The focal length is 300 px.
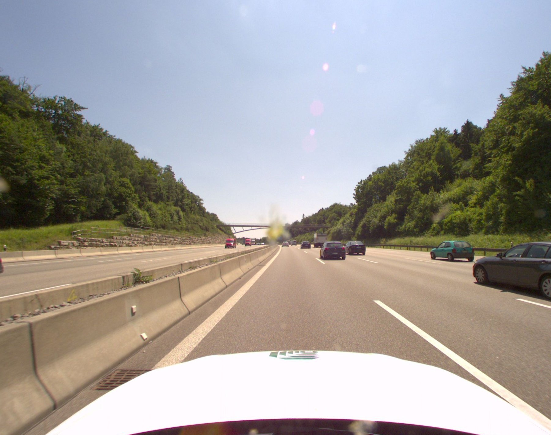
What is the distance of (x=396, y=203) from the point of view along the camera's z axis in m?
70.0

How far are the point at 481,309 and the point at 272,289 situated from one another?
5.54 meters

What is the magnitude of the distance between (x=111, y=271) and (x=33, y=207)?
34.4 m

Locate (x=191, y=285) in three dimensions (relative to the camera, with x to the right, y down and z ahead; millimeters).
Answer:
(-1927, 1583, 6947)

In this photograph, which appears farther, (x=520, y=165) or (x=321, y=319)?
(x=520, y=165)

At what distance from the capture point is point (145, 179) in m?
82.4

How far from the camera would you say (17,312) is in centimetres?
416

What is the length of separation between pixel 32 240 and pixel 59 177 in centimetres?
1540

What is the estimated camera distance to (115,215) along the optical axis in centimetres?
6940

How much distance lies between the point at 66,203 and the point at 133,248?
14779mm

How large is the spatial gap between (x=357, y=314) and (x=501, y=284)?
5700 mm

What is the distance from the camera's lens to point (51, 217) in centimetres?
4764

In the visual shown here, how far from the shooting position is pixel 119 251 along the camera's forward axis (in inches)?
1623

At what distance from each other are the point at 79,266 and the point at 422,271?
21.6 m

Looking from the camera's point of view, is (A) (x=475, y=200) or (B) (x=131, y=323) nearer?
(B) (x=131, y=323)

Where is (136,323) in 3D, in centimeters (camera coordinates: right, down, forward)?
(-205, 157, 442)

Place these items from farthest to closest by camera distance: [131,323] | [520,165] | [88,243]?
[88,243] > [520,165] > [131,323]

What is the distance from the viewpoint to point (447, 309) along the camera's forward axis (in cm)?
607

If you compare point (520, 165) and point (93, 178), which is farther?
point (93, 178)

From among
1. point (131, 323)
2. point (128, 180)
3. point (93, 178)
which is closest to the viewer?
point (131, 323)

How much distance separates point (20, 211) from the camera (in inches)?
1645

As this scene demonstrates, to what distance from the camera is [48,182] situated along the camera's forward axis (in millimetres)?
40465

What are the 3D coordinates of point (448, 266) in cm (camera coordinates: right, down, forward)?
(968, 269, 1591)
